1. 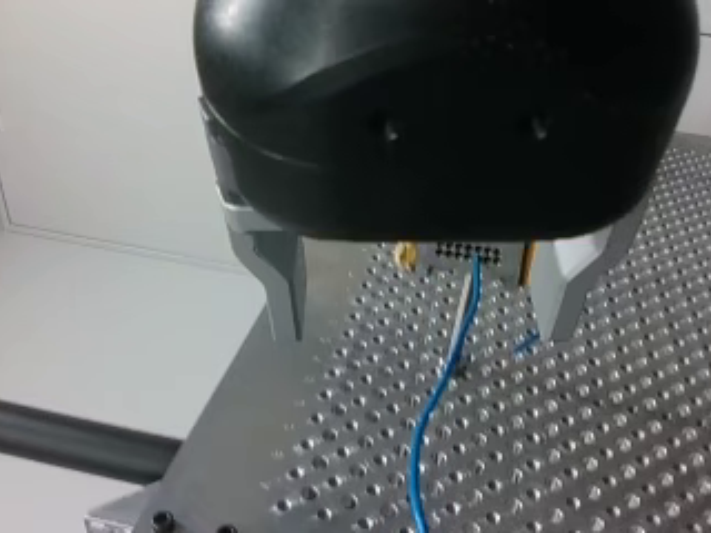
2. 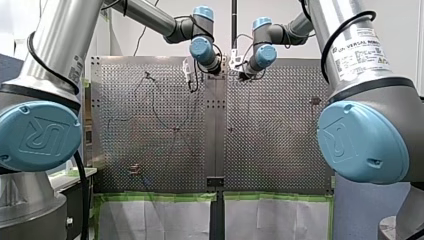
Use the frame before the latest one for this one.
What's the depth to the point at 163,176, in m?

About 1.56 metres

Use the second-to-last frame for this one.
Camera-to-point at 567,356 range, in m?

About 0.44 metres

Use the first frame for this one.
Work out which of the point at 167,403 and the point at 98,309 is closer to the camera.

The point at 167,403

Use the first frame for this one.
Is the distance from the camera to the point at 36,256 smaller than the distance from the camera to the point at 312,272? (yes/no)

No

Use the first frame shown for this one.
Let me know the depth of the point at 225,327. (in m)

About 1.51 metres

